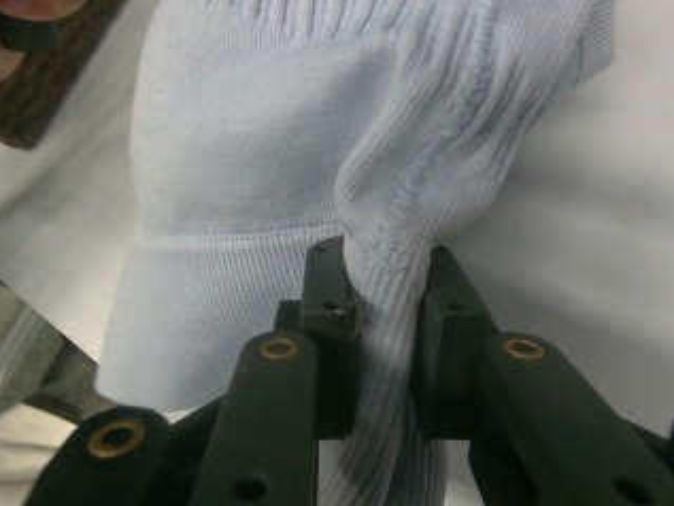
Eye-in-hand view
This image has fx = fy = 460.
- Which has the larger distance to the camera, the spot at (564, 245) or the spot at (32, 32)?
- The spot at (32, 32)
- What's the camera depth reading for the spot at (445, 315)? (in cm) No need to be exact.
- 8 cm
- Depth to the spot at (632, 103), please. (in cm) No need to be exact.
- 16 cm
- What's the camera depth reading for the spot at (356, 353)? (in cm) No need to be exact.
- 8 cm
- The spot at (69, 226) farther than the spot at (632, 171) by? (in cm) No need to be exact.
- 11 cm
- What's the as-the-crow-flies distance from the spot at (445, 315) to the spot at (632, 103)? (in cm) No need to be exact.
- 13 cm
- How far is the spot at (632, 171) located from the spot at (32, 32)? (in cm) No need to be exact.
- 23 cm
